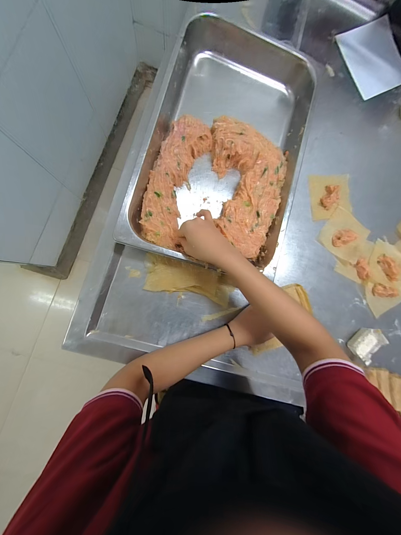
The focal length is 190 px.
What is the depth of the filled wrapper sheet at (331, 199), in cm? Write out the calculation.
Edge pixels: (327, 175), (327, 219)
Real span ≈ 11.2 cm
Span in the image = 219 - 175 = 44 px
Depth = focal length · real span / span in the image = 190 · 11.2 / 44 = 48.4 cm
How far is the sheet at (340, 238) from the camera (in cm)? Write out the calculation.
Edge pixels: (325, 222), (362, 252)
Real span ≈ 12.1 cm
Span in the image = √((362 - 325)² + (252 - 222)²) = 48 px
Depth = focal length · real span / span in the image = 190 · 12.1 / 48 = 47.9 cm
